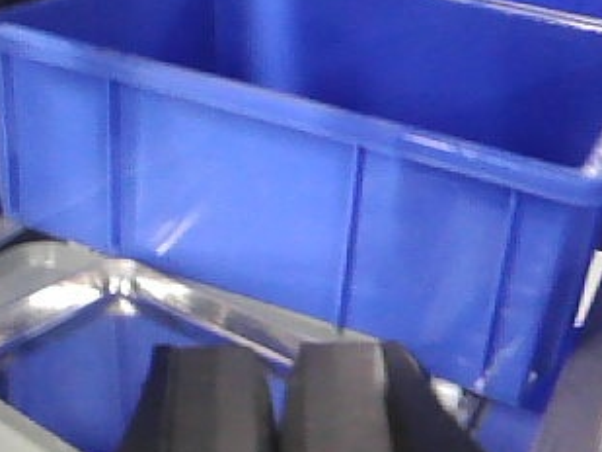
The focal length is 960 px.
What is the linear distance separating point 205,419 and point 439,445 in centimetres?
2.4

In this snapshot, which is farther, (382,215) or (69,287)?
(69,287)

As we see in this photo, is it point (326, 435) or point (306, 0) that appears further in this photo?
point (306, 0)

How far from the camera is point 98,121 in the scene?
66.5 centimetres

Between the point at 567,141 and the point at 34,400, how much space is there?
19.25 inches

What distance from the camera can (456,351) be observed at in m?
0.606

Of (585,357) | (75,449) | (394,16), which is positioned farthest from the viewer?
(394,16)

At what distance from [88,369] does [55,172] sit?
160 mm

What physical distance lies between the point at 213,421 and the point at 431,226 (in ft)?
1.568

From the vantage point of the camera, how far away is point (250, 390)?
0.107 m

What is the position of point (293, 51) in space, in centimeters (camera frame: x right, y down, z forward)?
(-0.7, -16.8, 91.5)

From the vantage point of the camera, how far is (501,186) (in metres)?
0.542

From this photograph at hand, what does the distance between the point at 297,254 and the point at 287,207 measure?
0.116 ft

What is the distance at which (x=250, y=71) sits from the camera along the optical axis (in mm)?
942

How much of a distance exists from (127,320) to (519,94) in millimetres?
392

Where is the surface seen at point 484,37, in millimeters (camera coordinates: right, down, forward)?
(159, -164, 833)

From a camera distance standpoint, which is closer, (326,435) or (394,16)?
(326,435)

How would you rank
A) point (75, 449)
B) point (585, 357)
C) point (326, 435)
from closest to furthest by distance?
point (326, 435)
point (75, 449)
point (585, 357)

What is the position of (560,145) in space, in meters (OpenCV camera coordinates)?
(0.222, -0.070, 0.834)

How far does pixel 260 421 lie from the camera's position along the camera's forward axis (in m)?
0.103

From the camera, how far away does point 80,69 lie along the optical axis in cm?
64.3

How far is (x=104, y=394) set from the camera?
617 millimetres

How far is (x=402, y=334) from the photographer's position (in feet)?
2.036
